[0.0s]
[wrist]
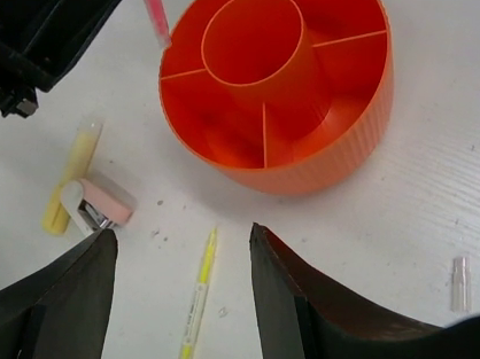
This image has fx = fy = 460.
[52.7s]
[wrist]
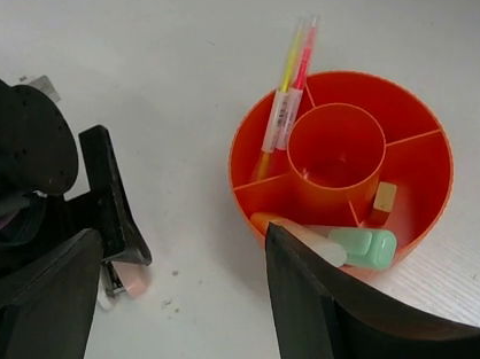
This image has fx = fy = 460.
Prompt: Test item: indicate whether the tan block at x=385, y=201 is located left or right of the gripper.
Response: right

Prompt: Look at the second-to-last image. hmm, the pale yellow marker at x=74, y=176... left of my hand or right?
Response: left

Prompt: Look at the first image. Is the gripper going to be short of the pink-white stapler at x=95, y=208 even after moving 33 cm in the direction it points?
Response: no

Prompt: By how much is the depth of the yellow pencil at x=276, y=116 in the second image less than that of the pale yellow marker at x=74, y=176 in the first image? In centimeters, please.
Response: 8.9 cm

